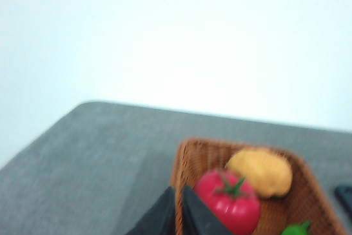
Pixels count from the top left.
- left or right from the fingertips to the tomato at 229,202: right
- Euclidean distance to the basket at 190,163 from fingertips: 13.2 inches
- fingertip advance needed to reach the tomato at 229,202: 6.6 inches
